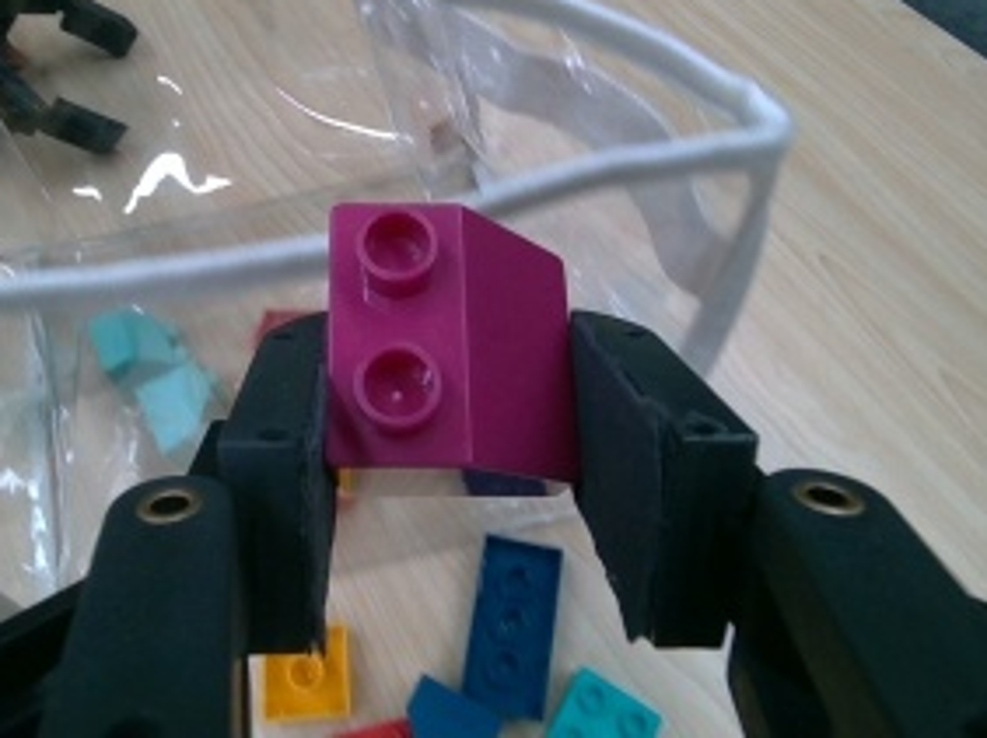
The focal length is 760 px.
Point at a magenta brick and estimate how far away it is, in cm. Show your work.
Location: (449, 372)
Edges: (451, 468), (456, 209)
Apparent span = √((456 − 451)² + (468 − 209)²) = 259 px
Actual span ≈ 3.0 cm
Distance = focal length × actual span / apparent span = 760 × 3.0 / 259 = 8.8 cm
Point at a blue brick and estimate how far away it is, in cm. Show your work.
Location: (509, 655)
Edges: (474, 622), (550, 632)
Apparent span = √((550 − 474)² + (632 − 622)²) = 77 px
Actual span ≈ 2.9 cm
Distance = focal length × actual span / apparent span = 760 × 2.9 / 77 = 28.6 cm
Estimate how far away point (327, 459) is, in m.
0.085
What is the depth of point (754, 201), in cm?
17.0
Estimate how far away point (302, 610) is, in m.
0.075
